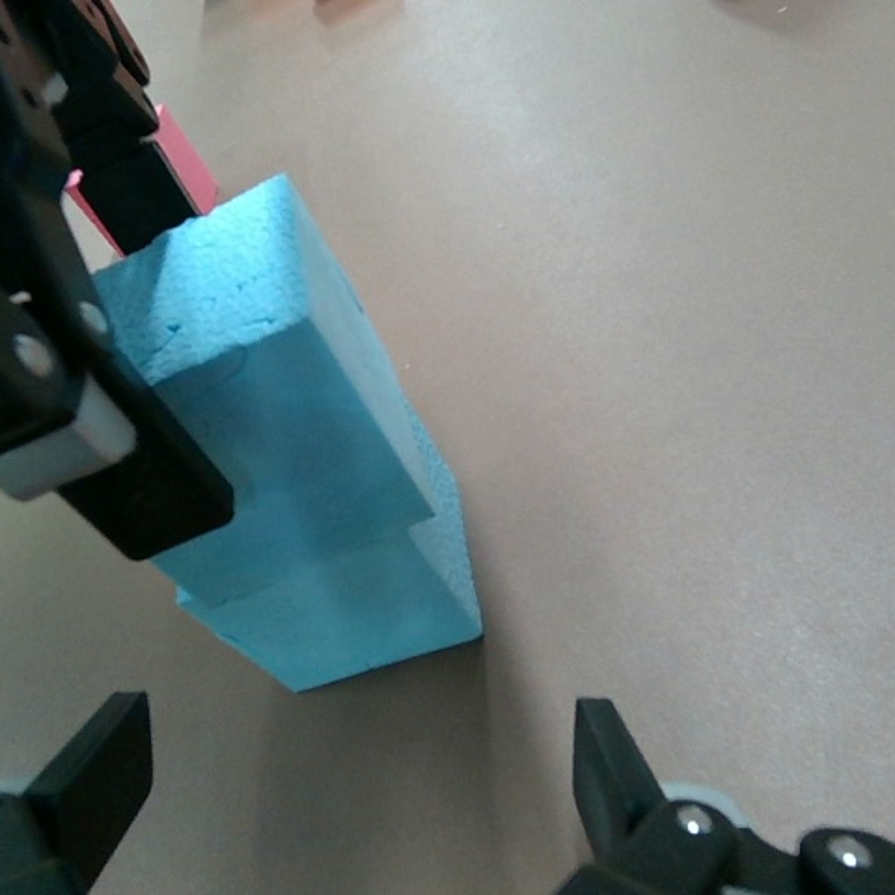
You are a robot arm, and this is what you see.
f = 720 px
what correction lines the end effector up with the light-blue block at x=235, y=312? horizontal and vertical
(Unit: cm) 2.1 centimeters to the left / 8.8 centimeters up
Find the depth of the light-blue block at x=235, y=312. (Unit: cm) about 12.7 centimeters
